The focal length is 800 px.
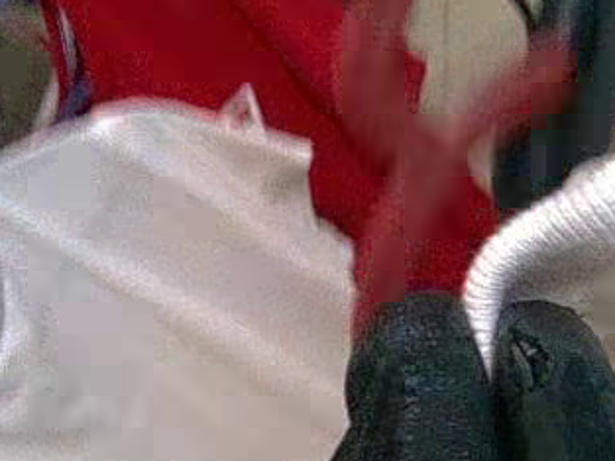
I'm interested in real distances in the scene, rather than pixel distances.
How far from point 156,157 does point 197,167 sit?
2.7cm

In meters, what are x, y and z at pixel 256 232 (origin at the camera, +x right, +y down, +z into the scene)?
(-0.034, 0.002, 0.551)

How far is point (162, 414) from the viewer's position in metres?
0.582

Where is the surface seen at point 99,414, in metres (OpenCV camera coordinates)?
(-0.140, 0.126, 0.557)

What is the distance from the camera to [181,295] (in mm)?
547

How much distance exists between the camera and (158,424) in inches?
23.04

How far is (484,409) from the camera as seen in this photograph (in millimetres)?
70

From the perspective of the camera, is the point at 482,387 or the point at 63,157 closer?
the point at 482,387

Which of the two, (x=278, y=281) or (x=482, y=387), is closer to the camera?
(x=482, y=387)

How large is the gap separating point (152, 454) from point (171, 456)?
16 mm

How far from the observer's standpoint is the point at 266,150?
54.6 cm

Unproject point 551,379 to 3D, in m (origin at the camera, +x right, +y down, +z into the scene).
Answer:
(0.022, 0.014, 0.070)

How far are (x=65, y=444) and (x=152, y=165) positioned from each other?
20.3 centimetres

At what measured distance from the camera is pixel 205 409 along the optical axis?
598mm

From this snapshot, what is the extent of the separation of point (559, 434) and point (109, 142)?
44.8cm

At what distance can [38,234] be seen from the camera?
1.601ft

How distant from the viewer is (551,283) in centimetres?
8.5

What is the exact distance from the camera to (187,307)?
553mm

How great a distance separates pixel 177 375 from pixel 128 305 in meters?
0.072

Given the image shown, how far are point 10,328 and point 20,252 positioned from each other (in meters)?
0.047
